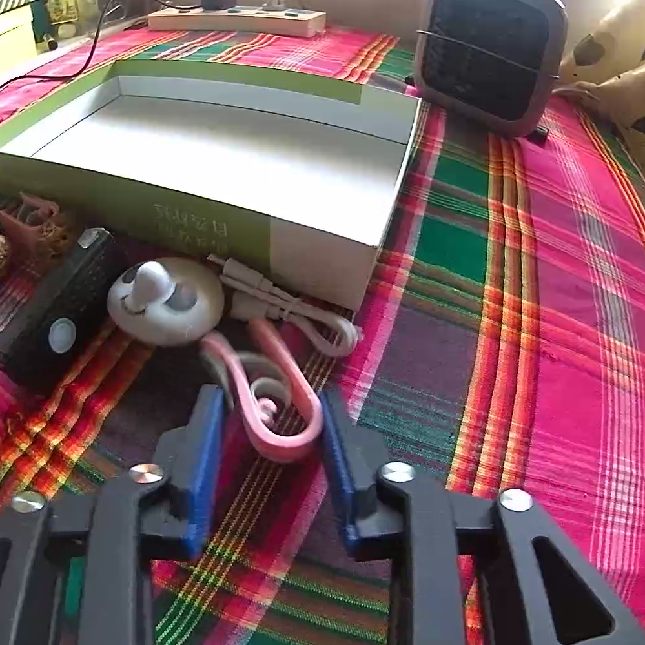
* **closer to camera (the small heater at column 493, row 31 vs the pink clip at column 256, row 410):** the pink clip
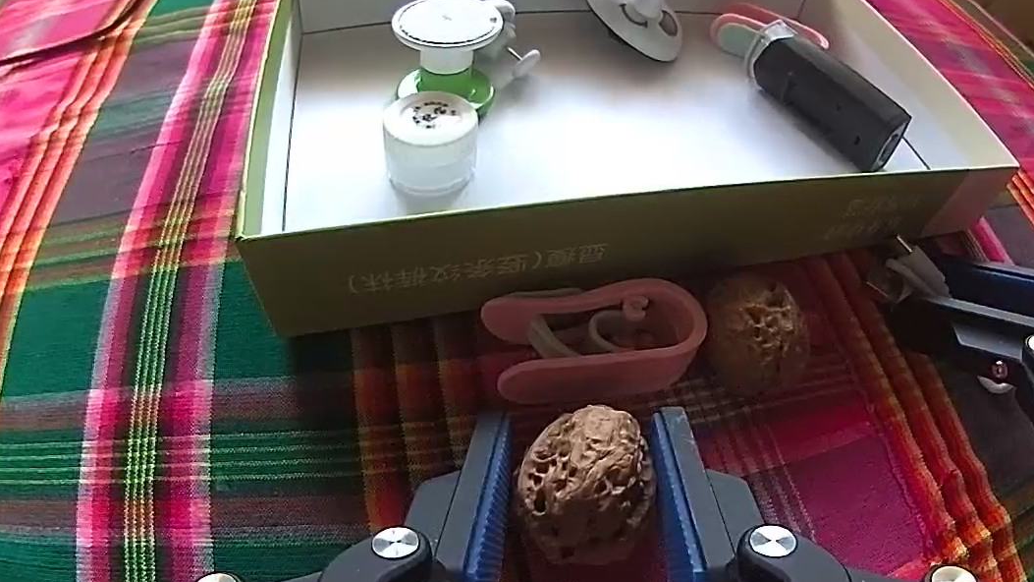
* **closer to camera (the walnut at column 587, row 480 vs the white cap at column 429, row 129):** the walnut
